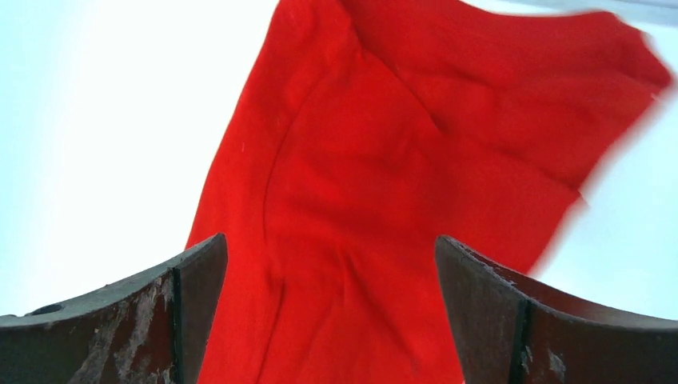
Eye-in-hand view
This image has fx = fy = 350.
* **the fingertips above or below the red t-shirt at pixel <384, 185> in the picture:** below
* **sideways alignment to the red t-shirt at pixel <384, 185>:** 0.038 metres to the right
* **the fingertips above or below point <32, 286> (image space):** above
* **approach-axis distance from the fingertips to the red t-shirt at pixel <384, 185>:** 0.096 metres
